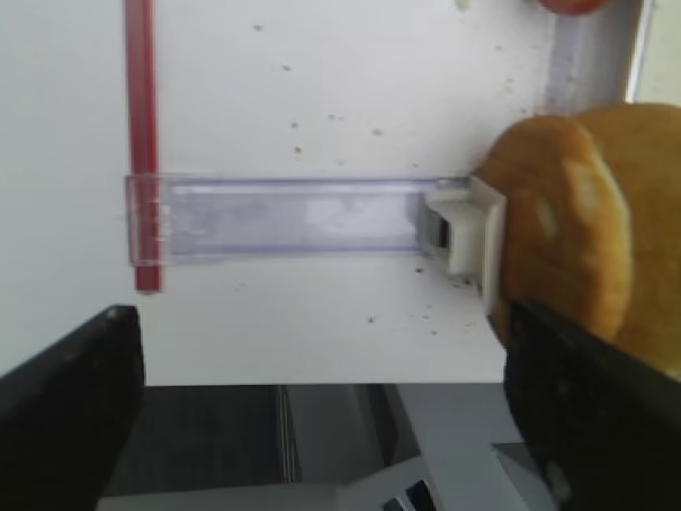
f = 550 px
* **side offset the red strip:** left 2.8 inches
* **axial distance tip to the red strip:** 4.5 inches
